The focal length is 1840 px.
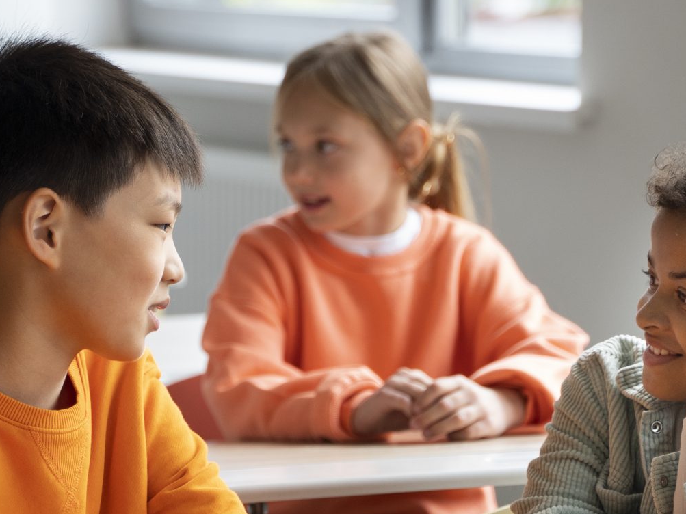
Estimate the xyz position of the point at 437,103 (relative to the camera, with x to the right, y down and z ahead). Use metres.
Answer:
(0.22, -0.37, 4.40)

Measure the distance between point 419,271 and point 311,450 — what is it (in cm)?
49

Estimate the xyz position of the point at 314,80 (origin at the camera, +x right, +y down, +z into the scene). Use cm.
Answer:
(-4, -26, 276)

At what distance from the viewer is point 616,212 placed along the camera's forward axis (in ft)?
12.6

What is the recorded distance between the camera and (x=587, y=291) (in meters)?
3.94

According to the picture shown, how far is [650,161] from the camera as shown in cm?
370

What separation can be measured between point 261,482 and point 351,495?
15 centimetres

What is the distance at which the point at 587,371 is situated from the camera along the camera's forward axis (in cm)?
173

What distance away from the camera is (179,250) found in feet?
18.0

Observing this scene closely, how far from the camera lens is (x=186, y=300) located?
17.6 feet

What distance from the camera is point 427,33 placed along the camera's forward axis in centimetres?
491

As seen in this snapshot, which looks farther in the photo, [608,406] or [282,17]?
[282,17]

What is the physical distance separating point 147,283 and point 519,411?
42.4 inches

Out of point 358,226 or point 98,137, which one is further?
point 358,226

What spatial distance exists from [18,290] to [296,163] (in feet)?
4.18

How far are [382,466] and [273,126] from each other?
2.48 ft

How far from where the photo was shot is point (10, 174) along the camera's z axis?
1.50 m

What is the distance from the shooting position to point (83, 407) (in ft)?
5.07

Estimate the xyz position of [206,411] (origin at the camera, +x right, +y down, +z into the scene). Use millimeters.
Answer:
(-201, 228, 2707)

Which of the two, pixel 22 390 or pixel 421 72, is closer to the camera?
pixel 22 390

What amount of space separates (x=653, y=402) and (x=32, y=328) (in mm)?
559

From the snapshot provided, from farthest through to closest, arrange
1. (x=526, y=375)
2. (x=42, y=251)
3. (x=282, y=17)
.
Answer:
1. (x=282, y=17)
2. (x=526, y=375)
3. (x=42, y=251)

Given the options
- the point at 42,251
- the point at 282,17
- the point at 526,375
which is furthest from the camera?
the point at 282,17
